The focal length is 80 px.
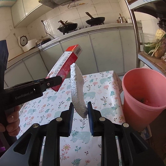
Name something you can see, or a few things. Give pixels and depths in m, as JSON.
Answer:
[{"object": "box", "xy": [67, 61], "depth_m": 0.187}, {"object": "pink bucket", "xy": [143, 97], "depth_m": 0.323}]

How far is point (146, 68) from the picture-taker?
0.271 m

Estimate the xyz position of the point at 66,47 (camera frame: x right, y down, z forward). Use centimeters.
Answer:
(-21.9, -47.9, 96.5)

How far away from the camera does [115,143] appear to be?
4.3 cm

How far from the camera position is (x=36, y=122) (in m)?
0.252

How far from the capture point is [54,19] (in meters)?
1.132

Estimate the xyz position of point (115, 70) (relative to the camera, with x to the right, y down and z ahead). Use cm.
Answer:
(48.3, -18.0, 108.2)

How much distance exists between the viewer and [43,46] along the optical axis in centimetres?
95.9

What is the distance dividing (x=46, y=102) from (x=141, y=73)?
472mm

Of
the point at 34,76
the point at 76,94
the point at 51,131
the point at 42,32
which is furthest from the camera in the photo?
the point at 42,32

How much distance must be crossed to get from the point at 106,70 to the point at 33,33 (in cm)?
181.5

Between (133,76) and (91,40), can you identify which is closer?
(133,76)

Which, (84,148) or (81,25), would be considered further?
(81,25)

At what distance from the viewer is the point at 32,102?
367mm

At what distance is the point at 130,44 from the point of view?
2.684 feet

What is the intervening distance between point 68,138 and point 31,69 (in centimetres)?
98.3

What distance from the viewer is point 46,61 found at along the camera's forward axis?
110.4 centimetres

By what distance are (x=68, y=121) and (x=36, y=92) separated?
2.45 inches
